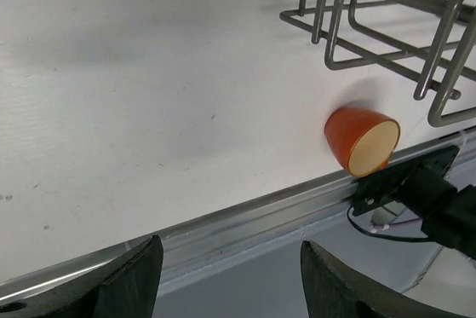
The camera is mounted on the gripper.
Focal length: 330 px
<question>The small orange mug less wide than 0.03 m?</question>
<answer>No.</answer>
